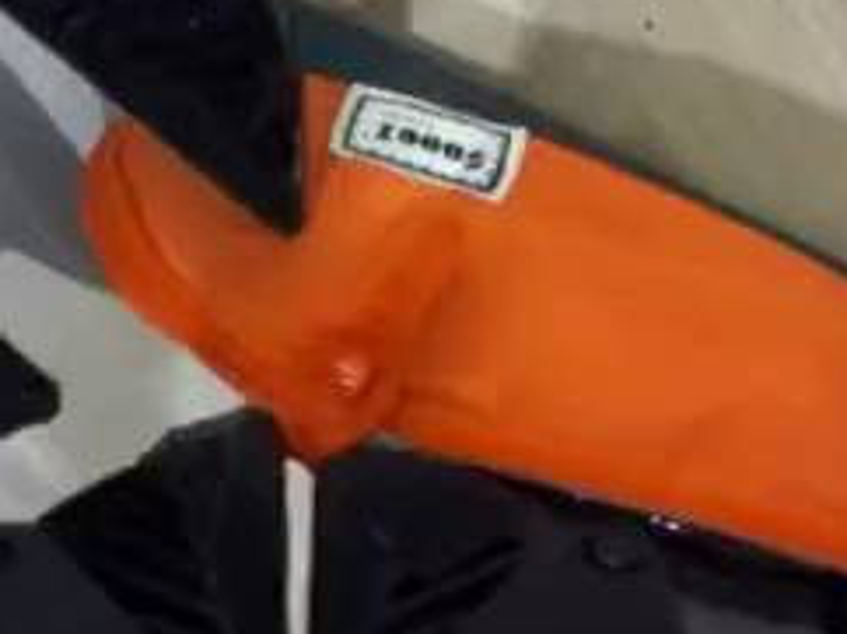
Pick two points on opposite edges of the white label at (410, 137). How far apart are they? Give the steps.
Real size ≈ 3.6 cm
Edges: (342, 118), (517, 167)
Size in pixels = √((517 − 342)² + (167 − 118)²) = 182 px
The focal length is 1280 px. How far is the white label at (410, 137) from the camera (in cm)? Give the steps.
Depth = focal length × real size / size in pixels = 1280 × 3.6 / 182 = 25.3 cm
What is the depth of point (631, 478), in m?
0.224
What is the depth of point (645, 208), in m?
0.251
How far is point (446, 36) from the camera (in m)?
0.291
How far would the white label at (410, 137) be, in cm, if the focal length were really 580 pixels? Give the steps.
Depth = focal length × real size / size in pixels = 580 × 3.6 / 182 = 11.5 cm
